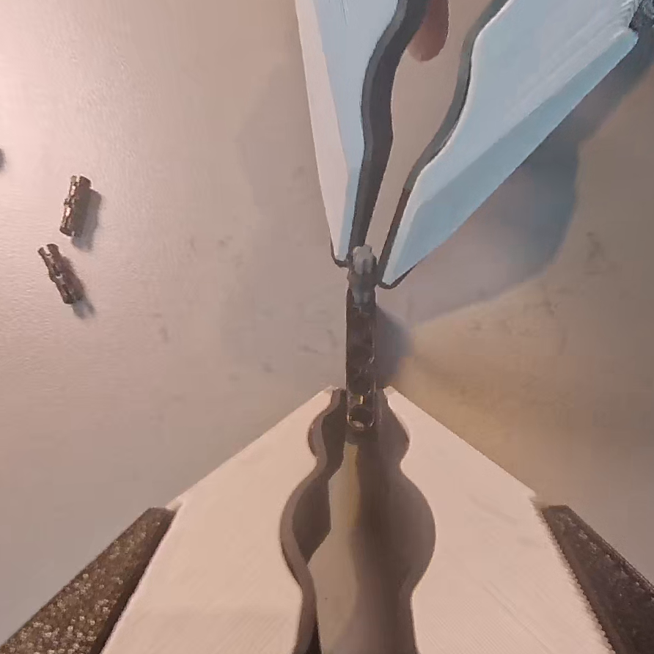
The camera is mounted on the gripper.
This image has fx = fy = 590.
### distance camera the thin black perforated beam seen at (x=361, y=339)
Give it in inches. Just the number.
6.0

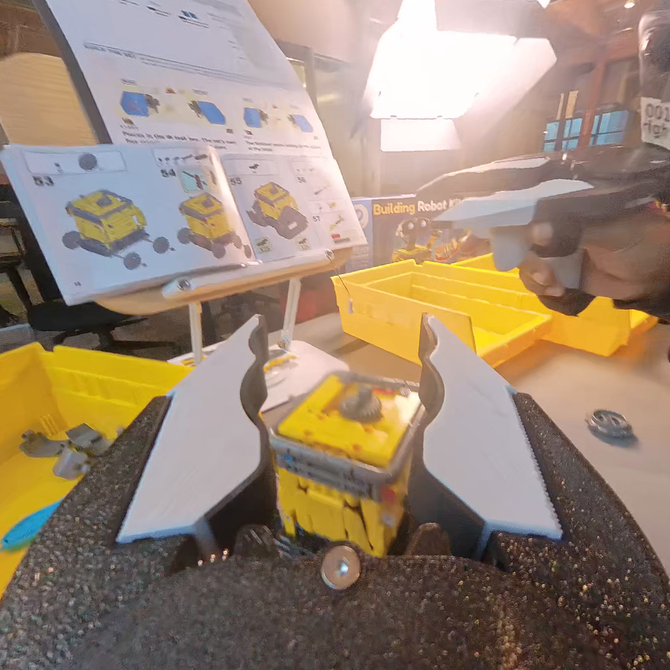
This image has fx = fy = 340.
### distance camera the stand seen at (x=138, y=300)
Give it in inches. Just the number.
13.1

